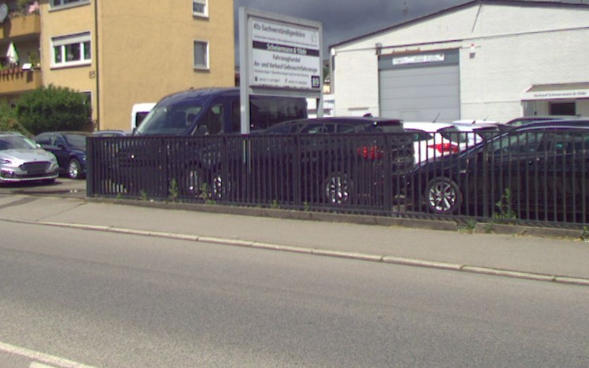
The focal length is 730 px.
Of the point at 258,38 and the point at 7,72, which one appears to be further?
the point at 7,72

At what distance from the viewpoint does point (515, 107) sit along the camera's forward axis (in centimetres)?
3107

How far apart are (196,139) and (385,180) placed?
3.95 meters

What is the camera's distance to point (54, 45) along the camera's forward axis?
3472 centimetres

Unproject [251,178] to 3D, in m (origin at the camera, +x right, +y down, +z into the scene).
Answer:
(-0.77, -0.09, 13.06)

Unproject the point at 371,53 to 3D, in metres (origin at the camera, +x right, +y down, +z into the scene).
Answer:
(3.62, -6.00, 34.69)

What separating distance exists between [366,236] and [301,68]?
562 cm

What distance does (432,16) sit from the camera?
3276cm

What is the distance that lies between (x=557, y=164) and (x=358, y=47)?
82.3ft

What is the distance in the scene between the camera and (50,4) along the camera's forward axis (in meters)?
34.7

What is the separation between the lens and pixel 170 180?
45.8ft

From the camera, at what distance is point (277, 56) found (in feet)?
47.1

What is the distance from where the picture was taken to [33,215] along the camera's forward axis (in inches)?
561

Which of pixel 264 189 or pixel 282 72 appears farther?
pixel 282 72

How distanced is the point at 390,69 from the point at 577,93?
899 centimetres

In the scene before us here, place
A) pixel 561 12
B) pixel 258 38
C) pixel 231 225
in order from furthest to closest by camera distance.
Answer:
pixel 561 12
pixel 258 38
pixel 231 225

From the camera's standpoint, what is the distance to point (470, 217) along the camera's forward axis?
35.9 ft

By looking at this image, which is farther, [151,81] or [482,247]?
[151,81]

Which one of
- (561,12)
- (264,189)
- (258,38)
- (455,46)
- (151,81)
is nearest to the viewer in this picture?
(264,189)

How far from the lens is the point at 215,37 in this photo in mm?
39205

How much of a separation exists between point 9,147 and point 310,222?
1318 centimetres

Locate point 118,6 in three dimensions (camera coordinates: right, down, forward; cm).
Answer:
(-825, -808, 3343)

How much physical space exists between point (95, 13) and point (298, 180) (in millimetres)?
23345
